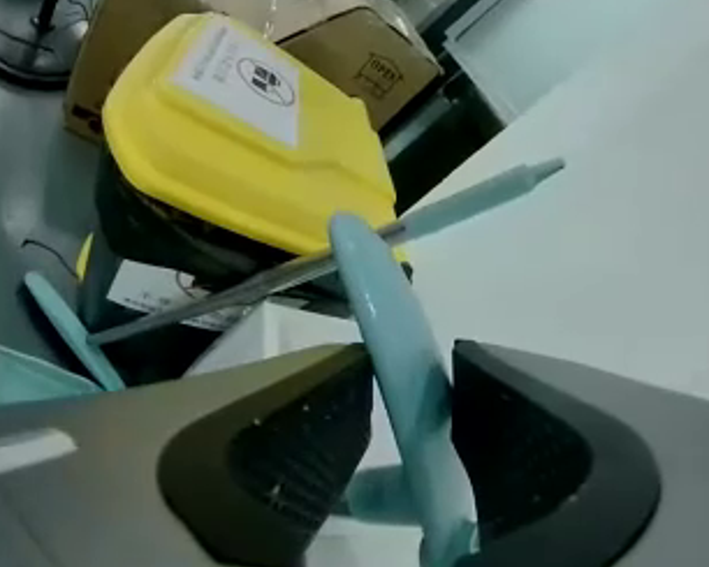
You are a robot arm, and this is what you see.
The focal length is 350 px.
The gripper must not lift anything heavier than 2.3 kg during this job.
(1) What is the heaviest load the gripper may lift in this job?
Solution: The heaviest load it may lift is 2.3 kg.
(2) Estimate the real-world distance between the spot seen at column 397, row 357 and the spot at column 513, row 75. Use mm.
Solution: Estimated: 1033 millimeters.
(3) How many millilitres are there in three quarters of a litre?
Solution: There are 750 millilitres in three quarters of a litre.
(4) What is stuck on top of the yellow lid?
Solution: A white printed label
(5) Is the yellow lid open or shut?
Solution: The yellow lid is shut.
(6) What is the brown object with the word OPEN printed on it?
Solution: It is a cardboard box.
